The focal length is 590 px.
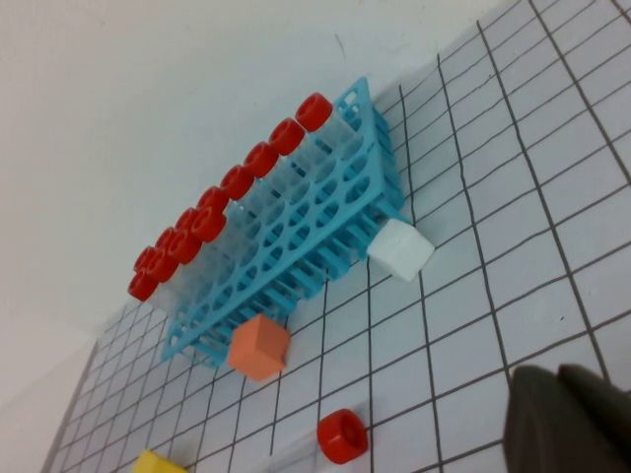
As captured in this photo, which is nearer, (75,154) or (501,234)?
(501,234)

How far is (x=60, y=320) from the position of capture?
2.894 feet

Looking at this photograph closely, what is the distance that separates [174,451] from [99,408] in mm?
216

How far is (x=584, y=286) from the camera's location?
302 millimetres

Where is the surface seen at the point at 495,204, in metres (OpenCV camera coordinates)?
(0.121, -0.025, 0.385)

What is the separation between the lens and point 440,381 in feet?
1.097

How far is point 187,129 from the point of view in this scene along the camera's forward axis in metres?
0.644

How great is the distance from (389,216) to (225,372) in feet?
0.666

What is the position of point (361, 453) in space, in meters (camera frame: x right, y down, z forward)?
(0.031, 0.120, 0.341)

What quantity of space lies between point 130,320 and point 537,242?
1.851 ft

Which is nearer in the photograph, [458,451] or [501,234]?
[458,451]

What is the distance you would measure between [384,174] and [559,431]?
1.243ft

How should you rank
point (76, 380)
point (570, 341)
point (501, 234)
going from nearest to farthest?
point (570, 341)
point (501, 234)
point (76, 380)

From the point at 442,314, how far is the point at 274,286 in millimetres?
156

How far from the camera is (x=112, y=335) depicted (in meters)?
0.786

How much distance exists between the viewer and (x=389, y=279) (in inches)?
16.49

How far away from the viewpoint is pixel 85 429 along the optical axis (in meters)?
0.675

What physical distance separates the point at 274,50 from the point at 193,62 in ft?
0.270

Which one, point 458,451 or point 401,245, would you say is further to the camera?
point 401,245

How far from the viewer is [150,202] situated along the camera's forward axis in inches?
28.28

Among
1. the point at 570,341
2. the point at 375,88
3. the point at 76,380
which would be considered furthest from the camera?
the point at 76,380

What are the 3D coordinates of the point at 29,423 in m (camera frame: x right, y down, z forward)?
(-0.394, 0.256, 0.852)

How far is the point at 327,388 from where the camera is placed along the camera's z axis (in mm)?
400
